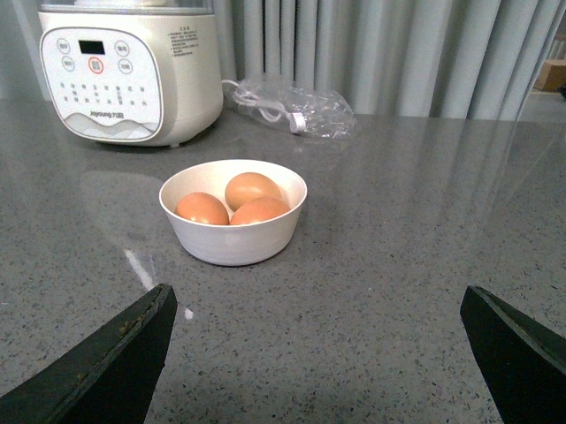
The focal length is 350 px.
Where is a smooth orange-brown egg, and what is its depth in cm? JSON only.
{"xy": [199, 207], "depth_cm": 26.8}
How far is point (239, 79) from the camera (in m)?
0.699
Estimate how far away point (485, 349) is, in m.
0.090
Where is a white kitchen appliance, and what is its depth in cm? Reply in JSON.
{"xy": [133, 65], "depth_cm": 40.4}
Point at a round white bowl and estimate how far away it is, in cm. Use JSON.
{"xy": [218, 245], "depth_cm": 25.2}
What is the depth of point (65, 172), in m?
0.420
